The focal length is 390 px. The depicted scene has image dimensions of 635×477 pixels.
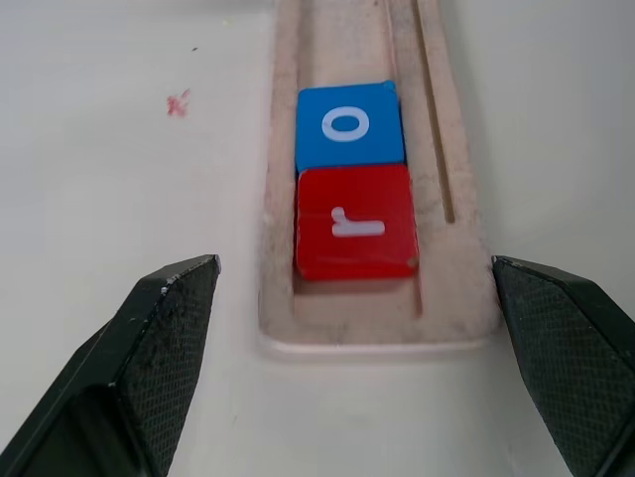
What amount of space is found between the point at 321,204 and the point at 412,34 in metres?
0.08

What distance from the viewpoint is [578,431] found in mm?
67

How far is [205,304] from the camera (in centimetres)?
9.0

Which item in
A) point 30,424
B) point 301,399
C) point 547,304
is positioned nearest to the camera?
point 30,424

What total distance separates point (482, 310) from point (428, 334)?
0.048ft

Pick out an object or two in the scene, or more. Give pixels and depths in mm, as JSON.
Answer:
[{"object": "red block", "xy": [355, 223], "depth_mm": 103}, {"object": "blue block", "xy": [348, 125], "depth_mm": 117}]

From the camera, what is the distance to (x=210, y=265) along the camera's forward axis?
0.09 meters

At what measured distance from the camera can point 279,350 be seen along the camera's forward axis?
4.02 inches

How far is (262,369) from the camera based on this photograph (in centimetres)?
10.1

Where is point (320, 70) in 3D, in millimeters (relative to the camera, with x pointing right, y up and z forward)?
(1, 60, 137)

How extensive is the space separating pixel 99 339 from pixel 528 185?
116 mm

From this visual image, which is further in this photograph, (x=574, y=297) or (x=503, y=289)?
(x=503, y=289)

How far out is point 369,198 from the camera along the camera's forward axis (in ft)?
0.35

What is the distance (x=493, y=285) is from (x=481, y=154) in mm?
47

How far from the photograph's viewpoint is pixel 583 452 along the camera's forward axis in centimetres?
6.5

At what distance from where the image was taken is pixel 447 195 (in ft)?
0.36

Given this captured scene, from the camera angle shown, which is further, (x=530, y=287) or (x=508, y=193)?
(x=508, y=193)

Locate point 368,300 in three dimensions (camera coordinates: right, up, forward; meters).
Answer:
(0.013, -0.015, 0.100)
